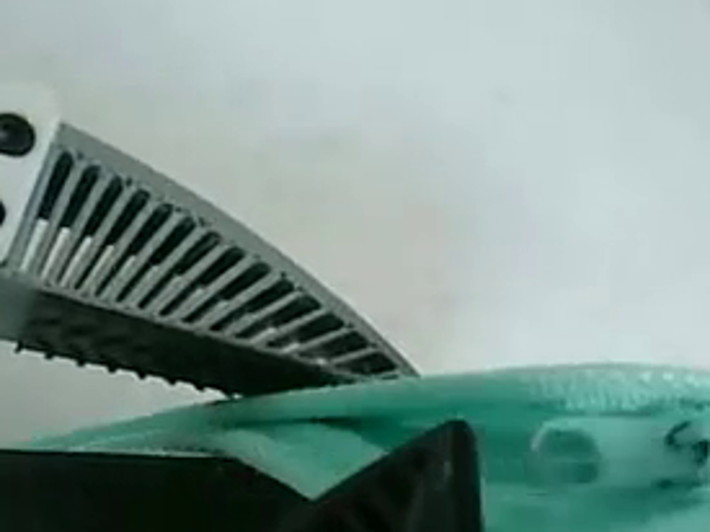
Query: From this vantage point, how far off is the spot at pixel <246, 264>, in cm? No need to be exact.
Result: About 18 cm from the camera.
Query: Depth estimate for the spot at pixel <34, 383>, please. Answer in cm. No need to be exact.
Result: That's 33 cm.
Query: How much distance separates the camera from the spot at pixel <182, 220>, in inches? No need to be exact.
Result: Depth: 7 in.
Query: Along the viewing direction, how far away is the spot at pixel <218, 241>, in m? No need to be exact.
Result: About 0.18 m.
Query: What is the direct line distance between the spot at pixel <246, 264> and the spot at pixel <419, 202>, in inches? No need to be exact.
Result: It comes to 8 in.
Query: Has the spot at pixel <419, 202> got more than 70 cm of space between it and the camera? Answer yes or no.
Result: No
